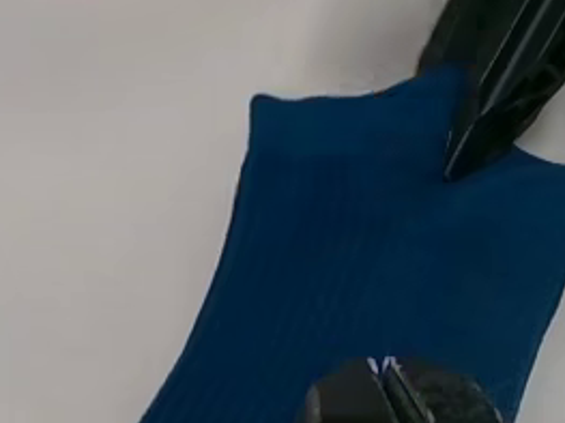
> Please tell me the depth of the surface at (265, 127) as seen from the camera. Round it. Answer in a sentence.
The surface at (265, 127) appears at a camera distance of 0.25 m.
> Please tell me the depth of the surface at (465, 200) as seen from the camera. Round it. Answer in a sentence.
The surface at (465, 200) appears at a camera distance of 0.22 m.
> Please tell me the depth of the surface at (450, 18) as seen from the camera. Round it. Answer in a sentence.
The surface at (450, 18) appears at a camera distance of 0.25 m.
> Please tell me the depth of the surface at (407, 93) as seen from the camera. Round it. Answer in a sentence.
The surface at (407, 93) appears at a camera distance of 0.25 m.
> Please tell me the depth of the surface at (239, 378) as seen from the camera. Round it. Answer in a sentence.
The surface at (239, 378) appears at a camera distance of 0.19 m.
